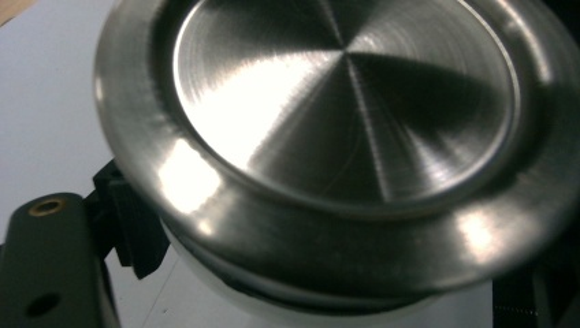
distance from camera to the surface at (56,205)?
a) 371 millimetres
b) 129 millimetres
c) 219 millimetres
d) 76 millimetres
d
distance from camera to the surface at (85,82)?
a) 278 millimetres
b) 171 millimetres
a
distance from camera to the surface at (29,186)?
a) 697 millimetres
b) 127 millimetres
c) 223 millimetres
d) 395 millimetres
c
distance from camera to the surface at (44,103)?
a) 1525 millimetres
b) 850 millimetres
c) 264 millimetres
d) 474 millimetres
c
distance from camera to the surface at (63,260)?
a) 101 millimetres
b) 286 millimetres
c) 170 millimetres
d) 60 millimetres
d
